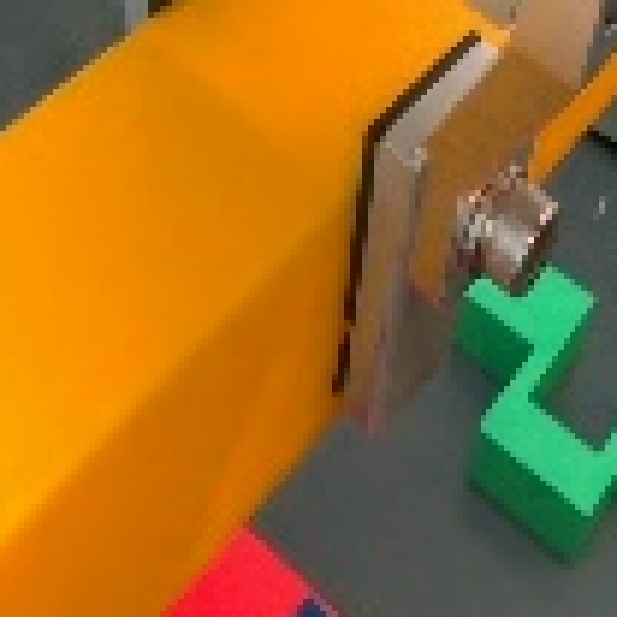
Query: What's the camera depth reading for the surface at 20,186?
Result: 4.8 inches
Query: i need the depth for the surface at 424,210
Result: 4.9 inches
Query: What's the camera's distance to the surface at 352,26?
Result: 5.8 inches
